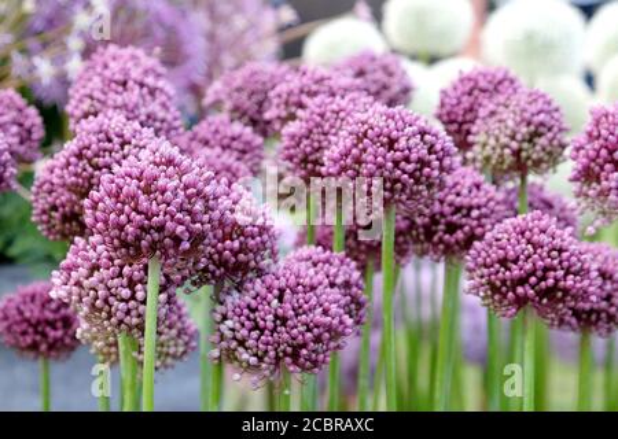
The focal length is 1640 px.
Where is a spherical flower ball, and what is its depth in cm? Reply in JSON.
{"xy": [290, 316], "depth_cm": 60.1}
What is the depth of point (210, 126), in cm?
73.6
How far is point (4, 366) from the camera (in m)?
0.894
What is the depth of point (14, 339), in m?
0.724
